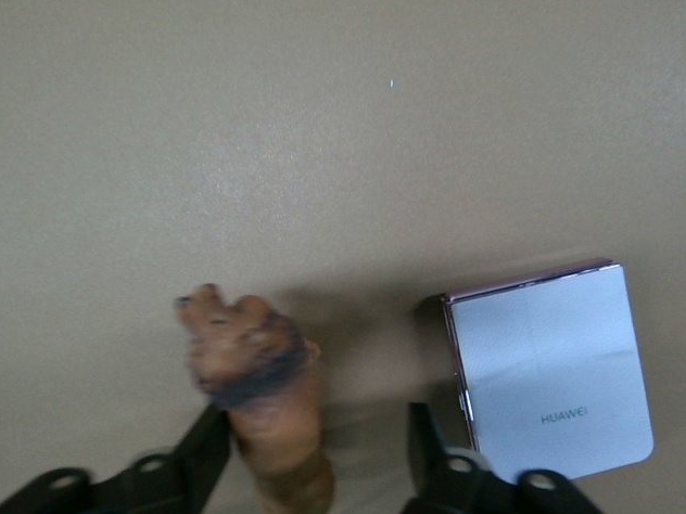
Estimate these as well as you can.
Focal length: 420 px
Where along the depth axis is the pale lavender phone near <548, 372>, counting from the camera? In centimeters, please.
16.9
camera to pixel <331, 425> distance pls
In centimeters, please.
18.6
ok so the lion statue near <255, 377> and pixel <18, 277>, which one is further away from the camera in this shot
pixel <18, 277>
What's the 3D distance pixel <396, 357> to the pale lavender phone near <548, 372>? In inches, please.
2.4
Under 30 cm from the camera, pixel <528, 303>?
Yes.
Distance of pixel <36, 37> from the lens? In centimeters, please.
17.9
